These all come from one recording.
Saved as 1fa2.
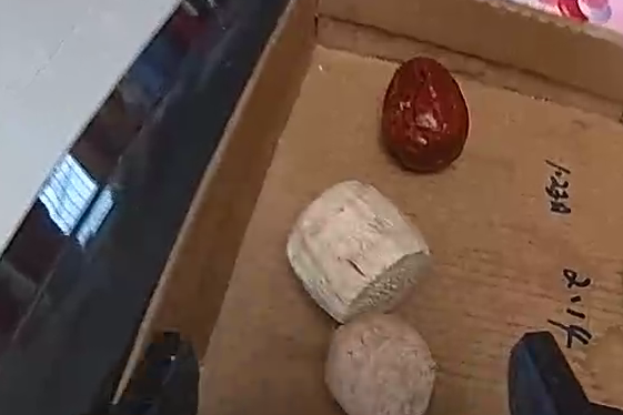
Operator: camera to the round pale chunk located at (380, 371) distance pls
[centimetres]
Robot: 16.2 cm
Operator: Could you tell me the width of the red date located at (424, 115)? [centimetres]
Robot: 3.0 cm
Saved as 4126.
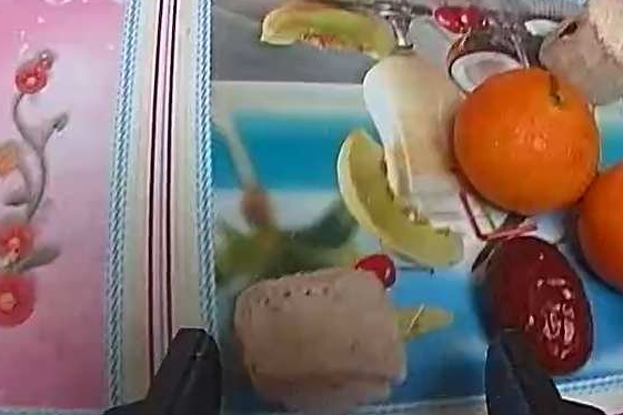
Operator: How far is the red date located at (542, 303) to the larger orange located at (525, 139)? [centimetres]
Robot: 3.7 cm
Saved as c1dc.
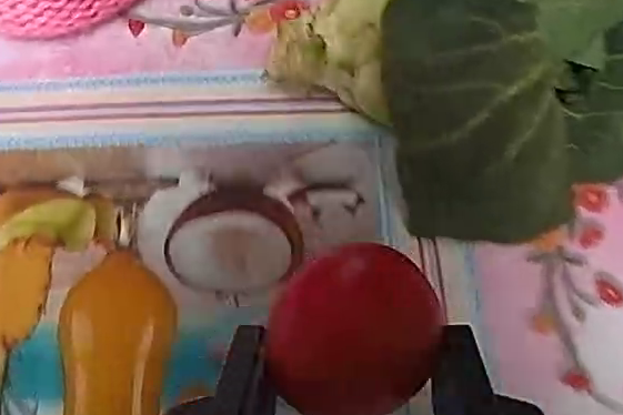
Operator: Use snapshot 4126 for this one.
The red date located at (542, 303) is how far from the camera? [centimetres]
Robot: 13.5 cm
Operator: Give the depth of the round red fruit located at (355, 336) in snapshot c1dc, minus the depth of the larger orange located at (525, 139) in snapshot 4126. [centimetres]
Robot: -4.5 cm
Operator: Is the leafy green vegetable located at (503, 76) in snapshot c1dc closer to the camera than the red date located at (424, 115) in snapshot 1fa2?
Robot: yes
